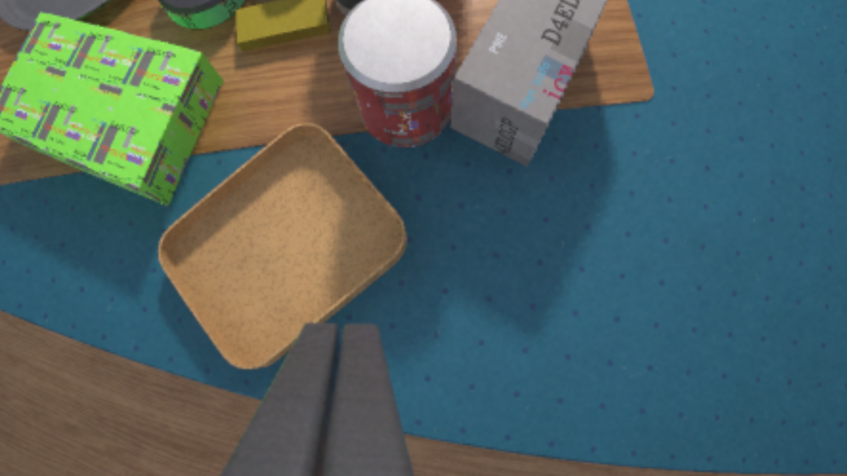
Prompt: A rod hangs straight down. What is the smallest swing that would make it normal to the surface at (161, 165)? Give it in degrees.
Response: 89°.

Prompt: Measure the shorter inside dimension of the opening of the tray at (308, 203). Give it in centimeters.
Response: 12.3 cm.

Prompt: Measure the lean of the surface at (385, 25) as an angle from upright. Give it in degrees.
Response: 90°.

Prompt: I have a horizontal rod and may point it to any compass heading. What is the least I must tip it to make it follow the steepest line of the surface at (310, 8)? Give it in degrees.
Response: 0°.

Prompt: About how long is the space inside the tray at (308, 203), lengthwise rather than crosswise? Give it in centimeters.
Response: 15.8 cm.

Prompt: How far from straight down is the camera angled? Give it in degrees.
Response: 10°.

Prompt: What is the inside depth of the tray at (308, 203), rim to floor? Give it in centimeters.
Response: 2.2 cm.

